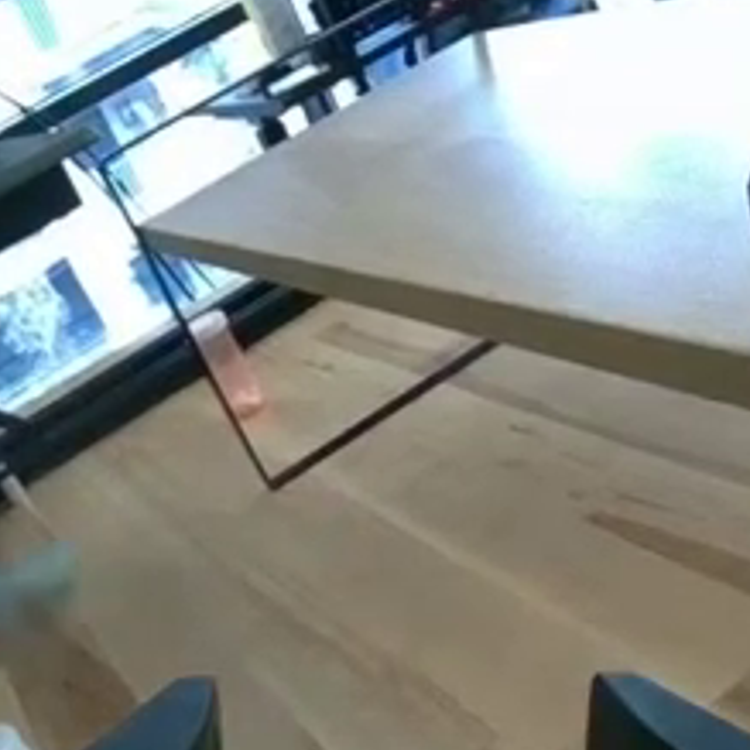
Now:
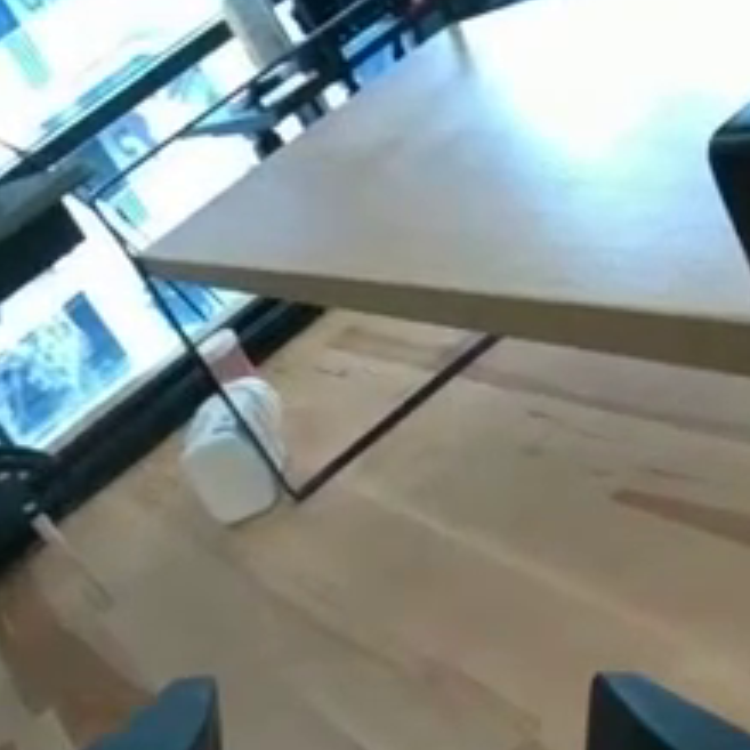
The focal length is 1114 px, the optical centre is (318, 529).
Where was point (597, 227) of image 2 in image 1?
[615, 248]
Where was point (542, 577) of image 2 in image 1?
[511, 590]
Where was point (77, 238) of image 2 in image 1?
[72, 202]
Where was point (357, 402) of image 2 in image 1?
[341, 398]
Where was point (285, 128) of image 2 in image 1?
[290, 119]
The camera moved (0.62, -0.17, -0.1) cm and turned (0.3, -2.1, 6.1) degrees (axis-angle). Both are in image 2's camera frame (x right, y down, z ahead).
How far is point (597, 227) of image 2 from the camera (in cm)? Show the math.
Match in image 1: (615, 248)
Lens distortion: small
With the camera's turn undone = (615, 248) rotated by (-0.3, 2.1, -6.1) degrees = (627, 219)
Parallax in x = 627 - 597 = 30 px
Pixels from centre = 627 - 318 = 309 px
Depth = (focal length * move right - pixels from centre * move ahead) / parallax = (1114 * 0.62 - 309 * (-0.1)) / 30 = (690.68 - (-30.9)) / 30 = 721.58 / 30 = 24.1 cm
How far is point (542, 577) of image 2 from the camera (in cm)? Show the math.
Match in image 1: (511, 590)
Lens distortion: small
With the camera's turn undone = (511, 590) rotated by (-0.3, 2.1, -6.1) degrees = (559, 573)
Parallax in x = 559 - 542 = 17 px
Pixels from centre = 559 - 318 = 241 px
Depth = (focal length * move right - pixels from centre * move ahead) / parallax = (1114 * 0.62 - 241 * (-0.1)) / 17 = (690.68 - (-24.1)) / 17 = 714.78 / 17 = 42.0 cm
